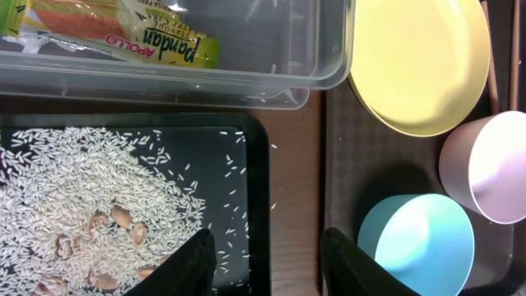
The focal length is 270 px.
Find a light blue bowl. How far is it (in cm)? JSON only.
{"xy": [415, 235], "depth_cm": 30.0}
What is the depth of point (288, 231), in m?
0.266
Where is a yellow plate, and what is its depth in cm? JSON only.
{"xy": [421, 66], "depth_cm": 29.7}
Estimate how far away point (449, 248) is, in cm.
28.2
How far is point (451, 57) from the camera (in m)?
0.307
